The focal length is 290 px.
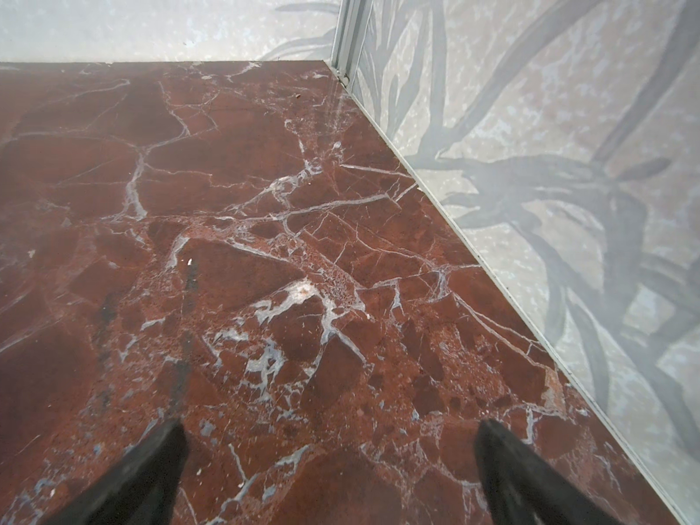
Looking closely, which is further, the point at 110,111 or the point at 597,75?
the point at 110,111

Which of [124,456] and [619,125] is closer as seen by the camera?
[124,456]

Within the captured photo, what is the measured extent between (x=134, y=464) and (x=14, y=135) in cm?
32.5

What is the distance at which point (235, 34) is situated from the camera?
39.2 cm

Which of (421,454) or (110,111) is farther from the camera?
(110,111)

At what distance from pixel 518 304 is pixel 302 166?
27.6 centimetres

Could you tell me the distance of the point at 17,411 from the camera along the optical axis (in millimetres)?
144

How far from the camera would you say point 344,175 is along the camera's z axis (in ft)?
1.031

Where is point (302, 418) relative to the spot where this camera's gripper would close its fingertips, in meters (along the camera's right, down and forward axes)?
(-0.022, 0.040, 0.088)

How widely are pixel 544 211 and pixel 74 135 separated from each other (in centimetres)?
44.3

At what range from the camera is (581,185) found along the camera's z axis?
271 mm

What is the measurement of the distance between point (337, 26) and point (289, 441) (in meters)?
0.511

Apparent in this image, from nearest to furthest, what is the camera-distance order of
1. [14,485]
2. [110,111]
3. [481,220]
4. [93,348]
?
[14,485] < [93,348] < [110,111] < [481,220]

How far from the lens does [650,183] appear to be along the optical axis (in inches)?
9.28

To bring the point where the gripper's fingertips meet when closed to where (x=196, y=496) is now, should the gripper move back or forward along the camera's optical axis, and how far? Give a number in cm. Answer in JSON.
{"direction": "forward", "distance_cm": 5.4}

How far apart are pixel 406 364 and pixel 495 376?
72 mm

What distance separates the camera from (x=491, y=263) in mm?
360

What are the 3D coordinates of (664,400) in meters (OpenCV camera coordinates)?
(0.253, 0.105, 0.260)

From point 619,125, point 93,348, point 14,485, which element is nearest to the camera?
point 14,485

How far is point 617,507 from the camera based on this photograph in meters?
0.207

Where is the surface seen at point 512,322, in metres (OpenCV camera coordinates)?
(0.139, 0.049, 0.267)

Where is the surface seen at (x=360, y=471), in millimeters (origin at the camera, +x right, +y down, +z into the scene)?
(5, 116, 176)

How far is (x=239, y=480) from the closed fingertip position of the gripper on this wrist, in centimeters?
10.2

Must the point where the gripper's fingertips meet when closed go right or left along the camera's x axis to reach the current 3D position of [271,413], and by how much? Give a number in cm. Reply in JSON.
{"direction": "left", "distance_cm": 4.0}

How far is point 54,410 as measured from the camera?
149 mm

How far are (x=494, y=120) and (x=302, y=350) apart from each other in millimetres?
290

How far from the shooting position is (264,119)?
33.1 centimetres
